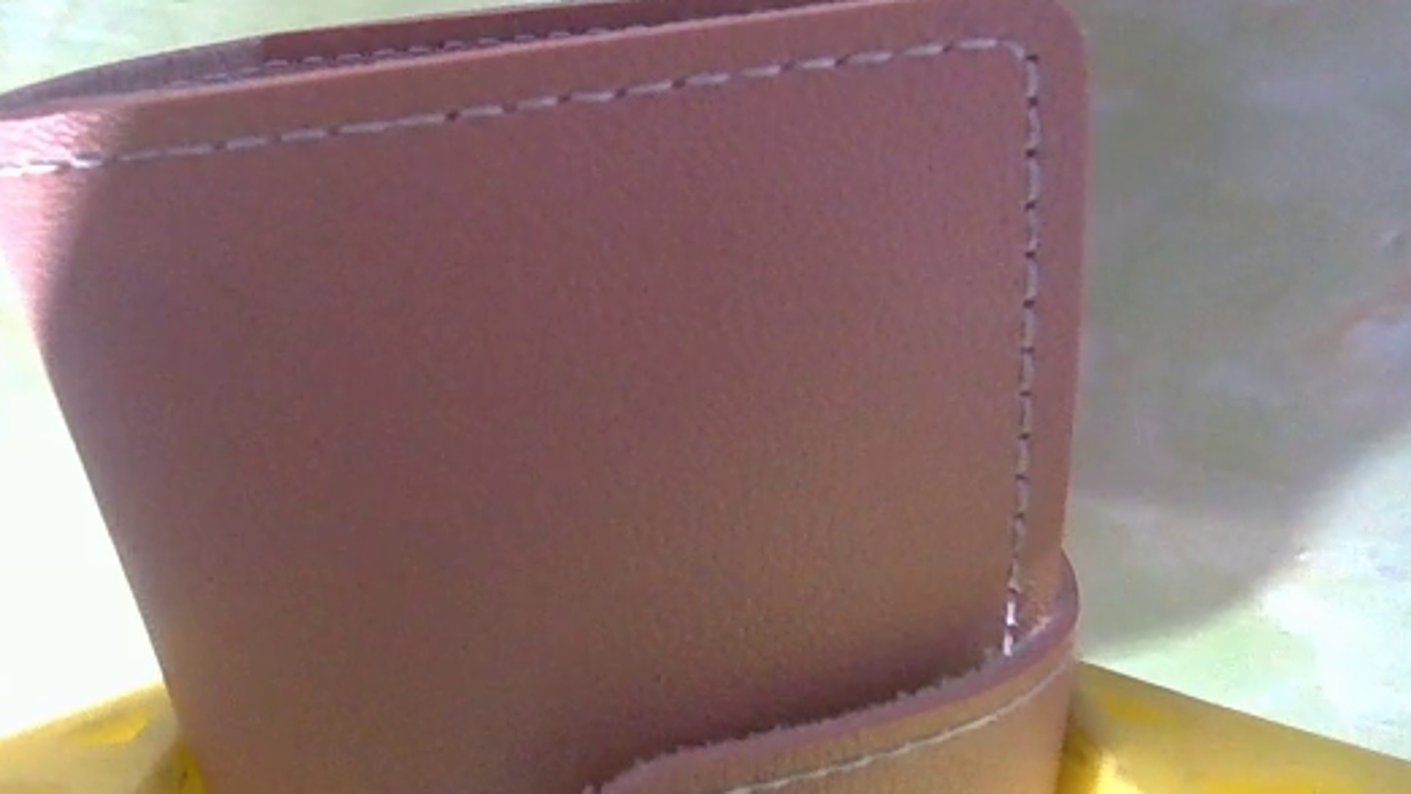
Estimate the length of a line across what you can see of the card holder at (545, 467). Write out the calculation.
Actual size ≈ 6.6 cm
Edges: (85, 466), (1068, 466)
Apparent size = 1068 − 85 = 983 px
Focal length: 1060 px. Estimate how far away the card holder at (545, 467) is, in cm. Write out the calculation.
Depth = focal length × actual size / apparent size = 1060 × 6.6 / 983 = 7.1 cm
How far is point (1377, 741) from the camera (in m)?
0.121
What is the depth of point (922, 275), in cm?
6.7
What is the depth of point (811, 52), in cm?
6.2
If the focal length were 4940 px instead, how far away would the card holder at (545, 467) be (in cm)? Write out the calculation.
Depth = focal length × actual size / apparent size = 4940 × 6.6 / 983 = 33.2 cm
